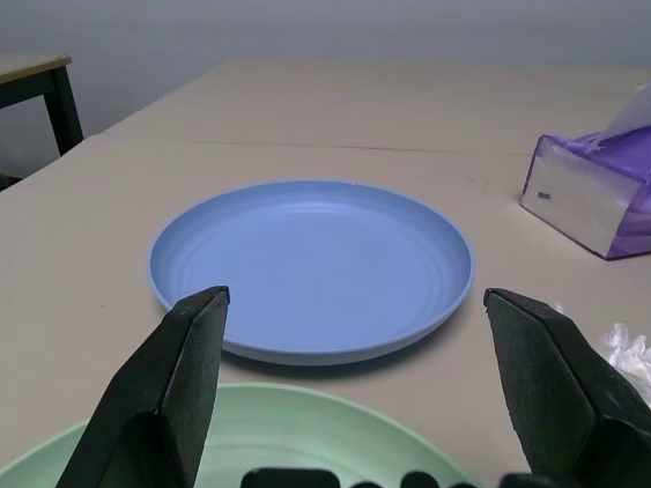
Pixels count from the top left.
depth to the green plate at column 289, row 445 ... 0.18 m.
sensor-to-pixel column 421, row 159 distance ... 0.47 m.
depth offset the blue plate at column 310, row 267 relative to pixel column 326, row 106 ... -0.38 m.
